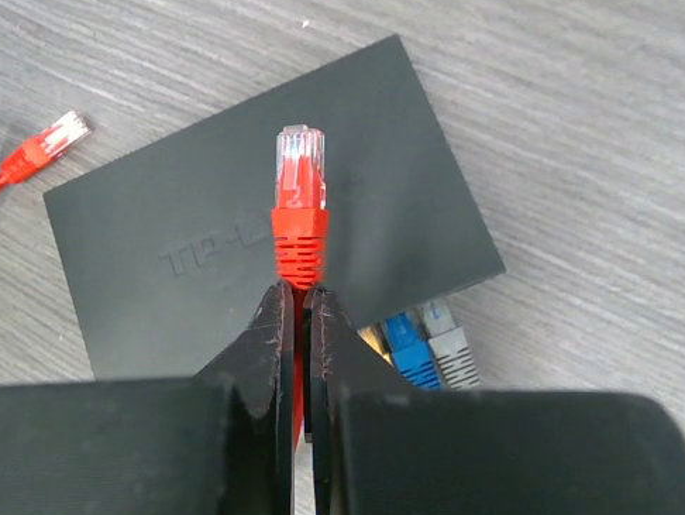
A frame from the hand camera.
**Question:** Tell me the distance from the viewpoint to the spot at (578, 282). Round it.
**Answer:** About 8 in.

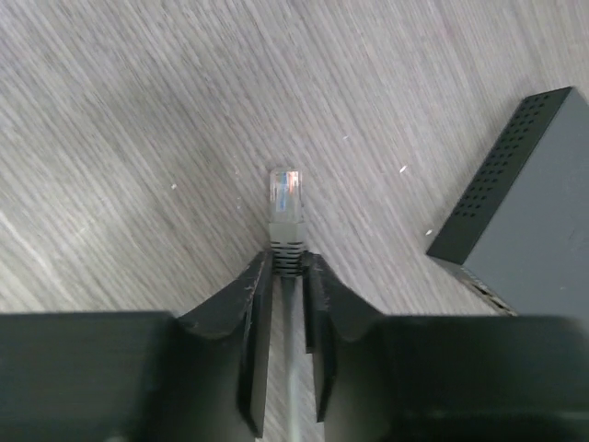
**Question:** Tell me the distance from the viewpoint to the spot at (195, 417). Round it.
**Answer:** About 2 in.

